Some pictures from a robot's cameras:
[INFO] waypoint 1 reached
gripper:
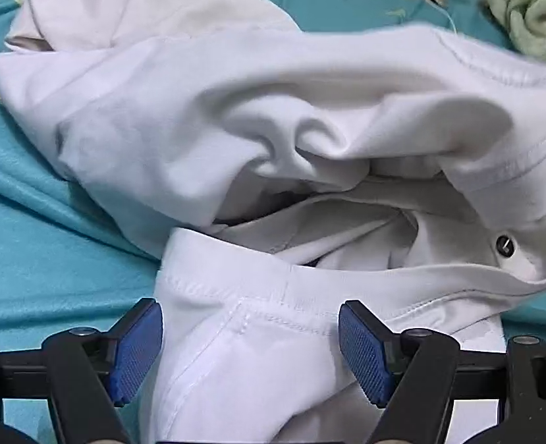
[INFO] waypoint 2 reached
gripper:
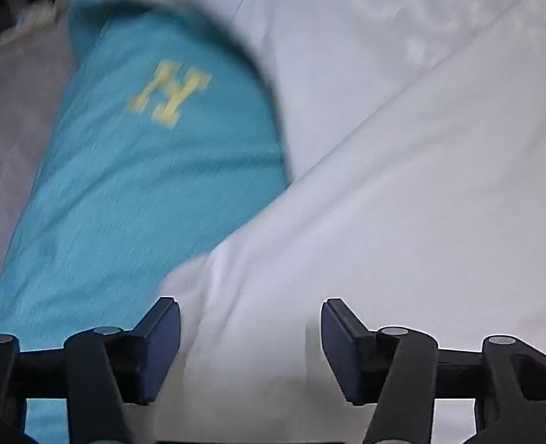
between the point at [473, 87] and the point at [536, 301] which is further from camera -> point at [473, 87]
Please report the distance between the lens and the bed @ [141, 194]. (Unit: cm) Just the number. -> 28.2
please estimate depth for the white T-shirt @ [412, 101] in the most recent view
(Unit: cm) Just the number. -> 29.9
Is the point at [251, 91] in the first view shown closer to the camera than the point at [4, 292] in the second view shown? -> Yes.
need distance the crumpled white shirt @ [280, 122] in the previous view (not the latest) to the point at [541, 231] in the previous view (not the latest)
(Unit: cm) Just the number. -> 10.8
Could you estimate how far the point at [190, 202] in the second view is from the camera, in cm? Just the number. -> 28.4
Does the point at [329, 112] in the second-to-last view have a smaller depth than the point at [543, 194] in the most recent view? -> Yes.
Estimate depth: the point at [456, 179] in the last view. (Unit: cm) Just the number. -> 29.0
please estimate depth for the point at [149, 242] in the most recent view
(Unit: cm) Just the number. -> 27.1
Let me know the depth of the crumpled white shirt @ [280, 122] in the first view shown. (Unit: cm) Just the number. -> 16.1
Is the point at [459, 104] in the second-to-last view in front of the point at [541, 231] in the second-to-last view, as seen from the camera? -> Yes.
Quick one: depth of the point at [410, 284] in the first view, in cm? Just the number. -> 16.6
